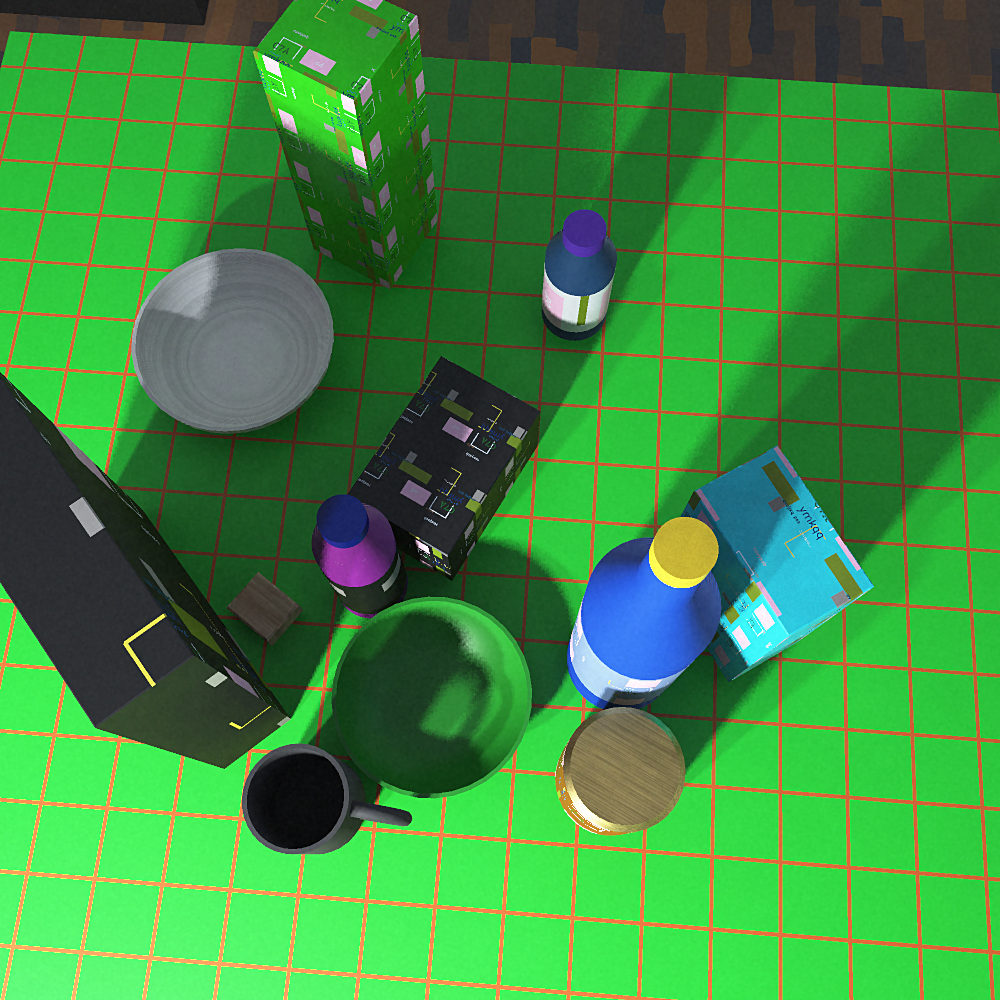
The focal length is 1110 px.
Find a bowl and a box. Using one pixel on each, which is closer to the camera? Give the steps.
Bowl: at (431, 697), depth ≈ 78.4 cm
Box: at (354, 129), depth ≈ 69.5 cm
Comparison: 69.5 < 78.4
Answer: box
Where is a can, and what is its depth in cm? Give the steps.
Pixel: (620, 772)
Edges: (568, 741), (674, 805)
Span in the image = sqrt((674 - 568)^2 + (805 - 741)^2) = 124 px
Physical span ≈ 7.3 cm
Depth = focal length * physical span / span in the image = 1110 * 7.3 / 124 = 65.3 cm
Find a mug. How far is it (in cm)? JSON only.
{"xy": [308, 802], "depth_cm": 76.2}
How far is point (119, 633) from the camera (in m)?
0.539
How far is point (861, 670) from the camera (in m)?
0.794
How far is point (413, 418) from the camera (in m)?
0.777
